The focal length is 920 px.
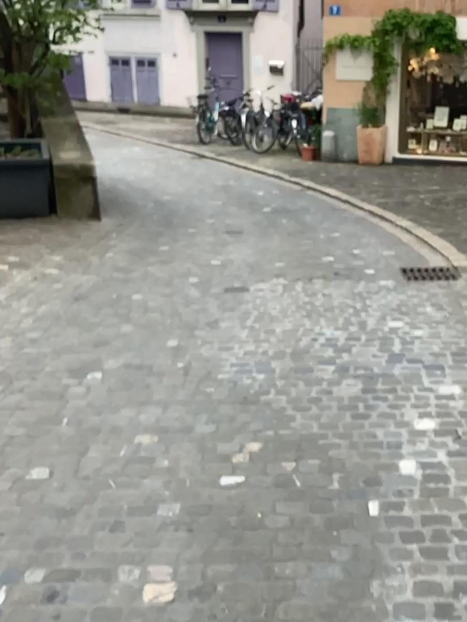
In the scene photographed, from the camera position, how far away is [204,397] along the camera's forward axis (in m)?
4.19

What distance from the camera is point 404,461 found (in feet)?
11.4

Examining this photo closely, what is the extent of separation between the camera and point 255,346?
485cm

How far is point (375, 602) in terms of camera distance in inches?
102

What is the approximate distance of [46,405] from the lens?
4163 millimetres

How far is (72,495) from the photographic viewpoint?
3.32m

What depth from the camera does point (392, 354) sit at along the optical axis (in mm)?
4652

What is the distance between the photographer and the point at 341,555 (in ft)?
9.30

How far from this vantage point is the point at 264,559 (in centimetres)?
284
